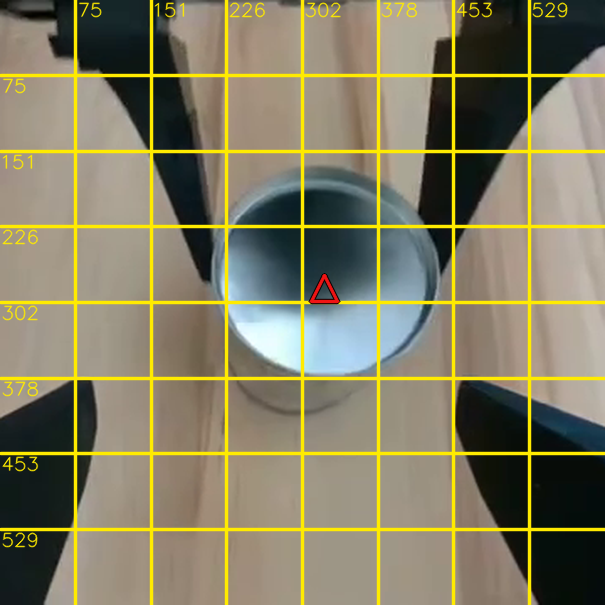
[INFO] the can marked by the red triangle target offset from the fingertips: Right: 17 mm; up: 4 mm; forward: 59 mm
